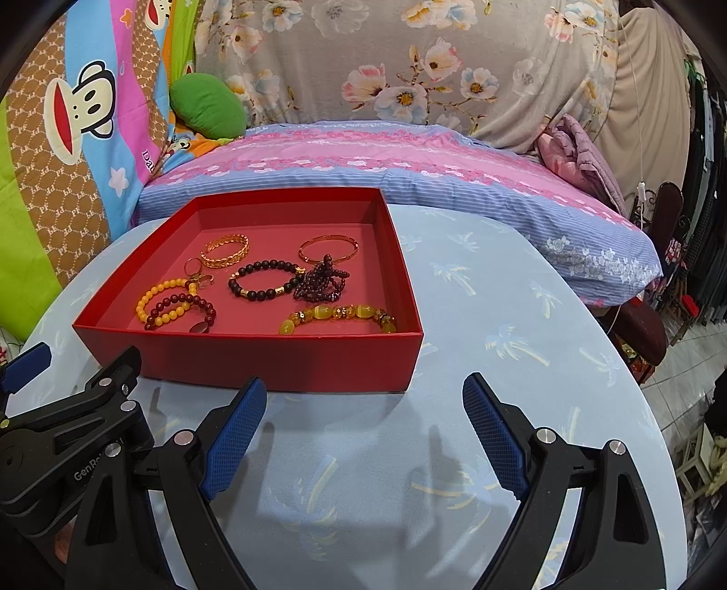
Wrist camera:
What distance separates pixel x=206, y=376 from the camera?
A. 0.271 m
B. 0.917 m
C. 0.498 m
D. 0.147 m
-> D
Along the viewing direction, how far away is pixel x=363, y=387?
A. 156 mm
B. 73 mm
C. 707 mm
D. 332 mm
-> A
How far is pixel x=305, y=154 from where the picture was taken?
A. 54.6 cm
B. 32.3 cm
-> A
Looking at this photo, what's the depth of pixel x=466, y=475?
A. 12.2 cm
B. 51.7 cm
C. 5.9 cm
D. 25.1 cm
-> A
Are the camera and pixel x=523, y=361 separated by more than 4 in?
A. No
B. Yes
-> B
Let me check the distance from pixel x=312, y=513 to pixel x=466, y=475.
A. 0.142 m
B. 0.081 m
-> B
